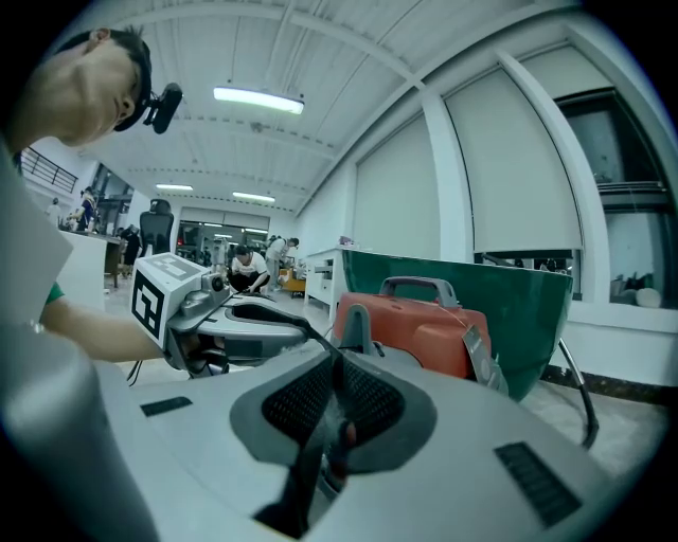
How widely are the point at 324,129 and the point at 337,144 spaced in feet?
1.311

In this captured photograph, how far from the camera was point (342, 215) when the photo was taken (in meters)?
2.559

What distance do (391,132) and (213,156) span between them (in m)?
3.550

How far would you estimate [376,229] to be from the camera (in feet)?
6.682

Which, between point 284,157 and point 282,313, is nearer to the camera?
point 282,313

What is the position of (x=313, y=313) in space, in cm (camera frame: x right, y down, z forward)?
(-27.5, 44.9, 178.5)

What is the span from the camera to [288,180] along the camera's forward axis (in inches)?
148.17

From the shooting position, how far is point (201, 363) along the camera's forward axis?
0.123 m

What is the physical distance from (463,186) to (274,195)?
15.393ft

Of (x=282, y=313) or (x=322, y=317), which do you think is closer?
(x=282, y=313)

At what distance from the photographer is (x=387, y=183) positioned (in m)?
1.889

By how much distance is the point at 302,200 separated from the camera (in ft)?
15.067

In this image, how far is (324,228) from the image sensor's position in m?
3.214

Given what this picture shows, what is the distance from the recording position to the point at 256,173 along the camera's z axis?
334.4 cm

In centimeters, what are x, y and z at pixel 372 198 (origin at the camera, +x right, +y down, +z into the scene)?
(50.5, -109.5, 216.0)

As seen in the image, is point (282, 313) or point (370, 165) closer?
point (282, 313)

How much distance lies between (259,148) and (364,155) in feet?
6.797
